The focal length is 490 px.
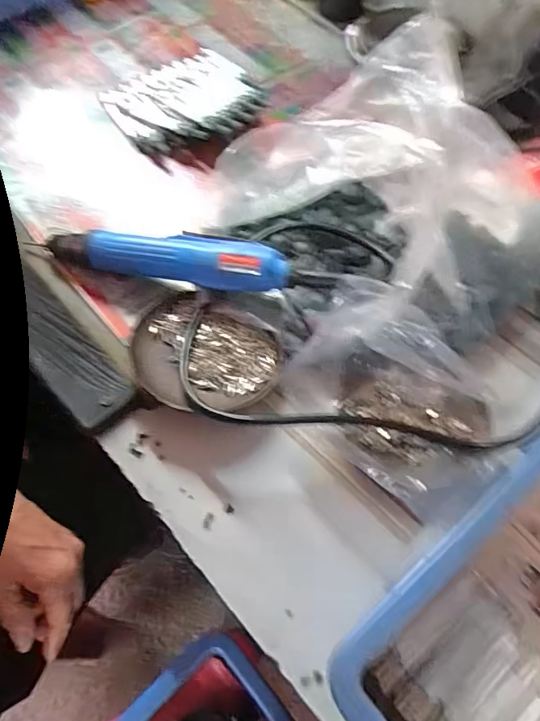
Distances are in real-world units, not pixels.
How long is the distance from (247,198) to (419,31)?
21.0 cm

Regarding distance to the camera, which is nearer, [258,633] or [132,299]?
[258,633]

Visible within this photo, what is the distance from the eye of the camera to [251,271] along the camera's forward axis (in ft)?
1.21

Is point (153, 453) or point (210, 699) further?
point (210, 699)

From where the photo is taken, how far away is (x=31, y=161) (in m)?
0.62

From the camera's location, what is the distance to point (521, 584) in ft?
1.07

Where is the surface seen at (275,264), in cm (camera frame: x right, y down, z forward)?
(0.4, -7.3, 37.3)

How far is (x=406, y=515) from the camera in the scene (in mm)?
347

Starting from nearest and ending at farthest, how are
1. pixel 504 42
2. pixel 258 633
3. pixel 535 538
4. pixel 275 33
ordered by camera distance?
pixel 258 633 → pixel 535 538 → pixel 504 42 → pixel 275 33

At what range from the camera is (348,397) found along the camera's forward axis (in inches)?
14.65

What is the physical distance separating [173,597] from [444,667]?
0.71 metres

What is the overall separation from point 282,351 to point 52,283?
0.20 meters

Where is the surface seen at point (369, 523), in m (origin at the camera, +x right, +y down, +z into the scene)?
(0.071, 0.116, 0.347)

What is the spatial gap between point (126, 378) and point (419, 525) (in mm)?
238

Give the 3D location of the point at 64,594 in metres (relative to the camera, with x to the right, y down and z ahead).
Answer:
(-0.148, 0.169, 0.352)

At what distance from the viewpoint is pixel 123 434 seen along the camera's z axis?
1.185ft

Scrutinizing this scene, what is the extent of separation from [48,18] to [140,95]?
7.21 inches

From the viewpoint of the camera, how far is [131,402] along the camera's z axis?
37.1 centimetres

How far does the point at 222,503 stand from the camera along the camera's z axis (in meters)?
0.34

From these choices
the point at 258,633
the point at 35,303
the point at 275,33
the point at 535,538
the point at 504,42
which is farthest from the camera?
the point at 275,33

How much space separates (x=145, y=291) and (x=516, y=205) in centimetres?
35.0

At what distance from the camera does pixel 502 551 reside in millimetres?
330
